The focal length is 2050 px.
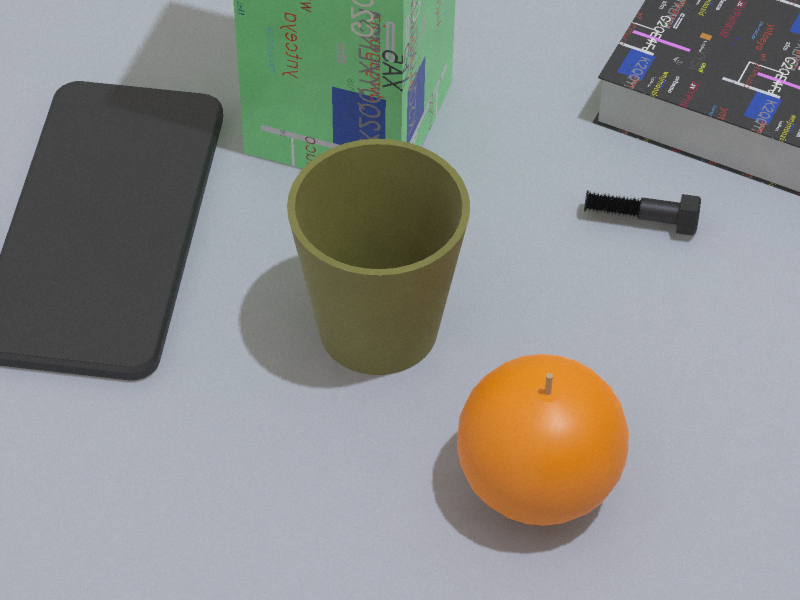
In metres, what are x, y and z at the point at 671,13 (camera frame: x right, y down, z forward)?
(0.124, -0.130, 0.935)

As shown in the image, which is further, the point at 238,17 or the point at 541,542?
the point at 238,17

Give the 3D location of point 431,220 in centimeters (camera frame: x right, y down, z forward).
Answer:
(1.3, -3.2, 83.1)

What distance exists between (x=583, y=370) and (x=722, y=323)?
109mm

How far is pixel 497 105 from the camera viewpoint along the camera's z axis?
3.077 ft

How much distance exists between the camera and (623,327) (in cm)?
85.7

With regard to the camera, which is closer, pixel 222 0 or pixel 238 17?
pixel 238 17

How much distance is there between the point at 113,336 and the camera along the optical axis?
0.840 meters

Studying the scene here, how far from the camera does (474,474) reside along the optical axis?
0.769 meters

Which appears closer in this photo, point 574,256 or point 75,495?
point 75,495

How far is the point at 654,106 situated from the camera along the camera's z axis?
90.8cm

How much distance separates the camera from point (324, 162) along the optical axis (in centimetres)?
81.2

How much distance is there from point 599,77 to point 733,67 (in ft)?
0.198

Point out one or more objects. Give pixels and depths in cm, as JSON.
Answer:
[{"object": "phone", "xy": [105, 229], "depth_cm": 87.7}, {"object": "cup", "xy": [378, 229], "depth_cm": 84.7}]

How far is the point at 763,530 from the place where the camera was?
79.4 cm

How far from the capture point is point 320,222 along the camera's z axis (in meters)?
0.828

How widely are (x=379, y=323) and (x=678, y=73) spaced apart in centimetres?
20.1
